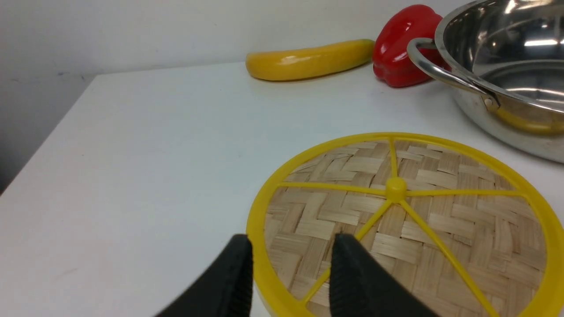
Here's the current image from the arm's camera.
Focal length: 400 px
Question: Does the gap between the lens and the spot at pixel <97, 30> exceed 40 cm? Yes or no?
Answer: Yes.

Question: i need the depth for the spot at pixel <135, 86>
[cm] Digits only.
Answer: 59.4

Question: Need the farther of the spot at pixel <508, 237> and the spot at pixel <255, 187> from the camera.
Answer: spot at pixel <255, 187>

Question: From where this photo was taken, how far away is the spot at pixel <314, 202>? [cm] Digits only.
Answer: 34.4

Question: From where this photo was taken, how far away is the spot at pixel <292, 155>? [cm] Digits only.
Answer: 42.1

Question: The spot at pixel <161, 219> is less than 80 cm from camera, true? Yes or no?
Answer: Yes.

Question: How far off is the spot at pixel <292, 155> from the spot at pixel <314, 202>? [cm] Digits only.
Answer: 9.0

